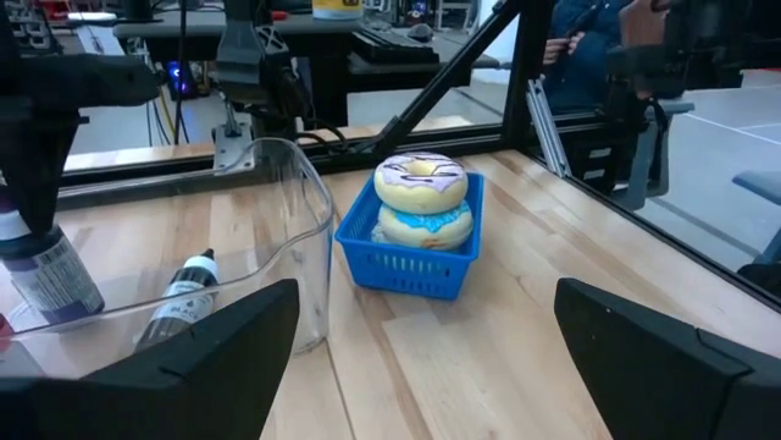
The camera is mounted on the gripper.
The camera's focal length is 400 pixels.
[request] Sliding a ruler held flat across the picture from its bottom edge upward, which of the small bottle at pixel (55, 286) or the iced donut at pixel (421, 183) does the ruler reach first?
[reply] the small bottle
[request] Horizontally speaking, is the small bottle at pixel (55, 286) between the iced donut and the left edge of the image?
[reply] yes
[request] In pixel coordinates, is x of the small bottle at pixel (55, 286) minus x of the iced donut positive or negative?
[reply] negative
